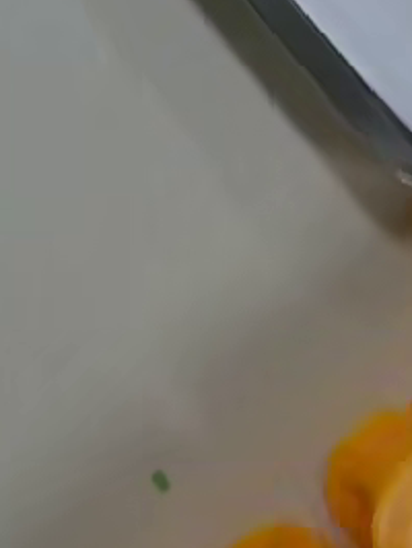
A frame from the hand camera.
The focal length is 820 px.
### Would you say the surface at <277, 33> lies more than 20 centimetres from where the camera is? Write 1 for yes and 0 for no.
1

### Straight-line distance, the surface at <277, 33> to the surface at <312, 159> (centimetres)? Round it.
5

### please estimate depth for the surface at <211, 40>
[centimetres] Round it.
31

